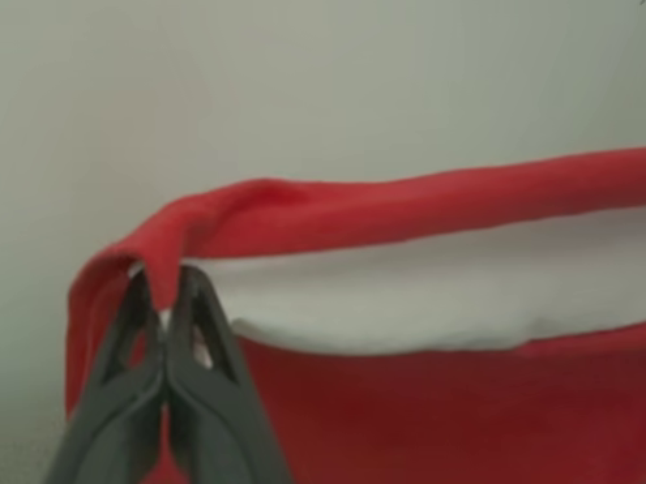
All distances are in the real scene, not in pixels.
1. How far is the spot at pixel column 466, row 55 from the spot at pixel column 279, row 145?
~0.176 m
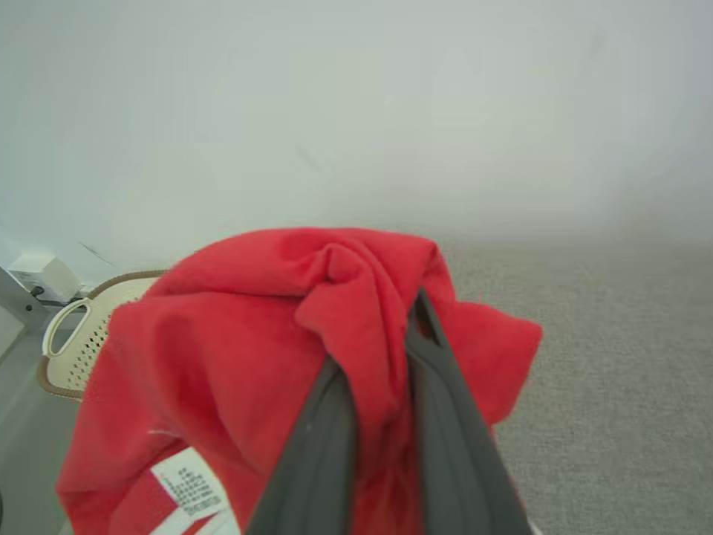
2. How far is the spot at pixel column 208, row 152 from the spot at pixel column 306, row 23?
~0.180 m
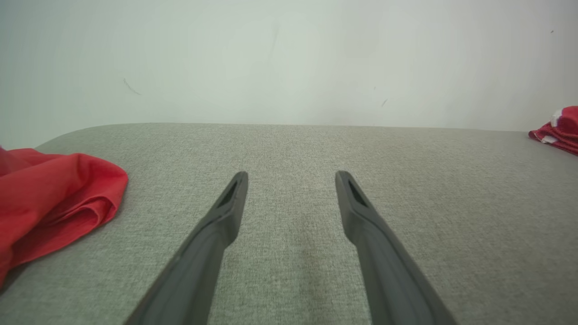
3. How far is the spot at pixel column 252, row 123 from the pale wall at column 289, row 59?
~0.153 m
